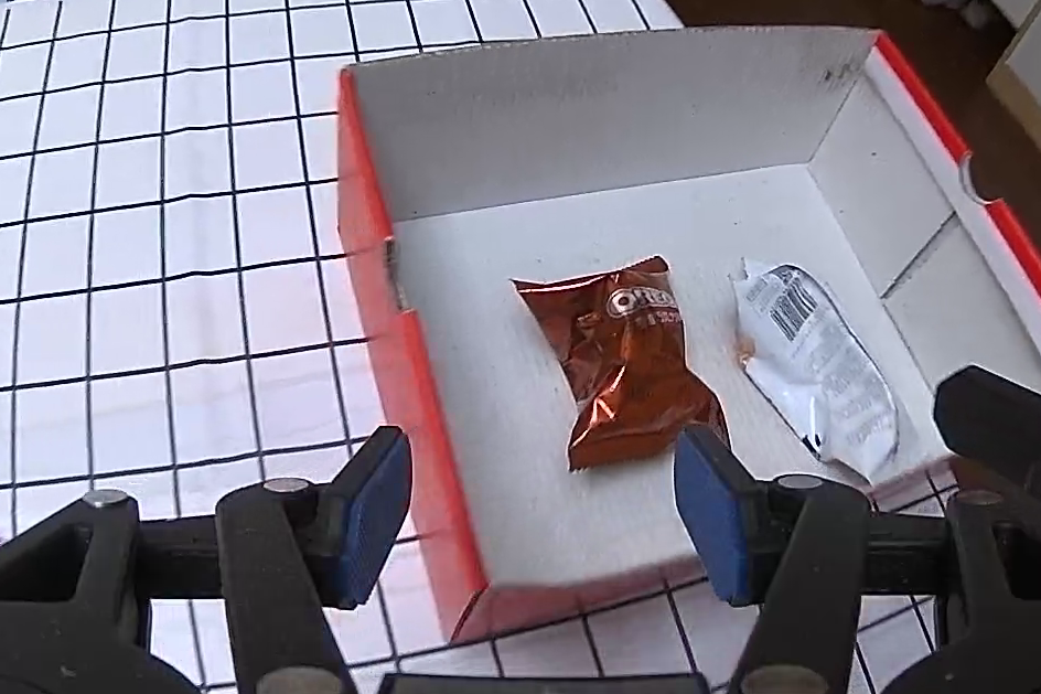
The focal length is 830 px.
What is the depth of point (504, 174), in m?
0.402
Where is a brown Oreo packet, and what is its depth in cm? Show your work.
Location: (623, 362)
Edges: (596, 275), (651, 458)
Apparent size = √((651 − 596)² + (458 − 275)²) = 191 px
Real size ≈ 7.9 cm
Depth = focal length × real size / apparent size = 830 × 7.9 / 191 = 34.3 cm
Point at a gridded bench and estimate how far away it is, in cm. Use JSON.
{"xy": [0, 198], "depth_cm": 37.0}
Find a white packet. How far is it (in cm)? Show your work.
Location: (824, 362)
Edges: (769, 399), (857, 340)
Apparent size = √((857 − 769)² + (399 − 340)²) = 106 px
Real size ≈ 5.0 cm
Depth = focal length × real size / apparent size = 830 × 5.0 / 106 = 39.2 cm
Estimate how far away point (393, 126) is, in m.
0.348
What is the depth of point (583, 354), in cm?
35.6
